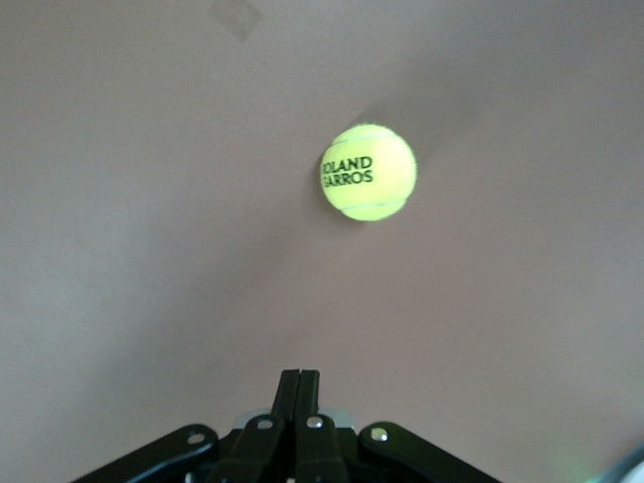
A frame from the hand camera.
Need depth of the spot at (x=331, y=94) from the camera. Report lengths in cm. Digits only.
29.3
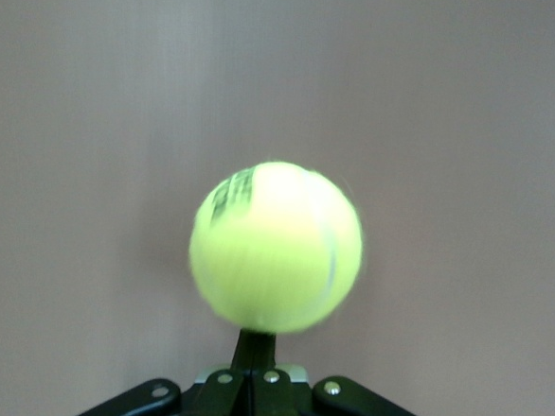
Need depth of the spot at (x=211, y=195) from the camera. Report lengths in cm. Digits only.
14.4
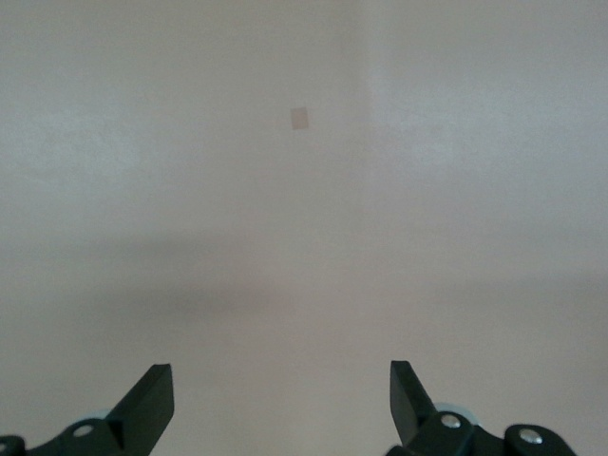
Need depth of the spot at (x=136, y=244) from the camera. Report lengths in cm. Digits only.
54.9
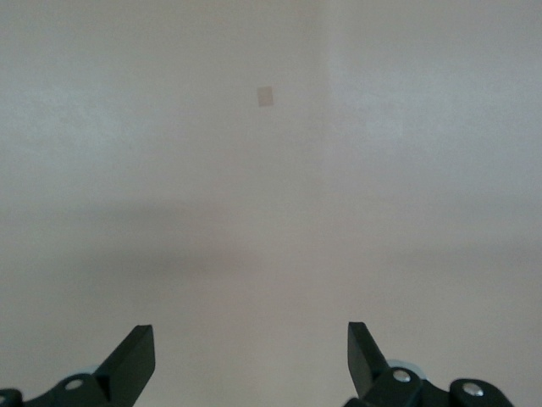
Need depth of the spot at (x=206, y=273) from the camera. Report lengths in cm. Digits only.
56.7
